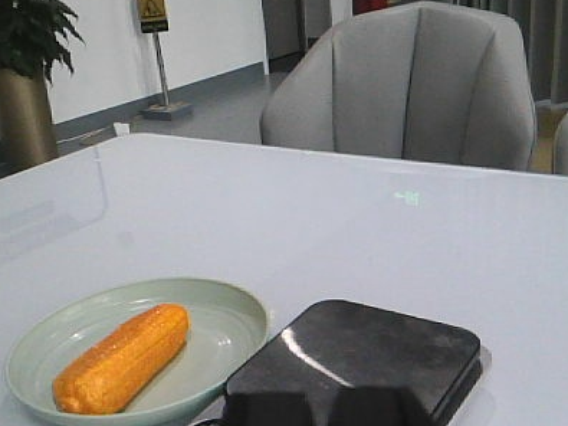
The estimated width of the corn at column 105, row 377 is 4.4 cm.
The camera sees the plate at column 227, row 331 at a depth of 57.7 cm.
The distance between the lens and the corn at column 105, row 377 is 47.8 cm.
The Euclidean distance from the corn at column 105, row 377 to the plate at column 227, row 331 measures 12.4 cm.
